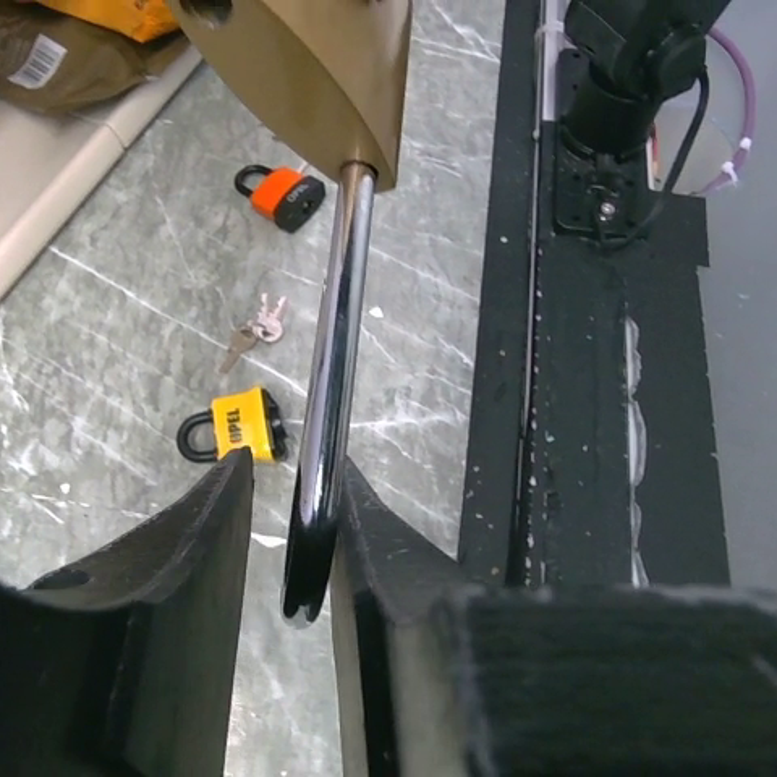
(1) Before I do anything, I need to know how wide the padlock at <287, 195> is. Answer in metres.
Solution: Maybe 0.04 m.
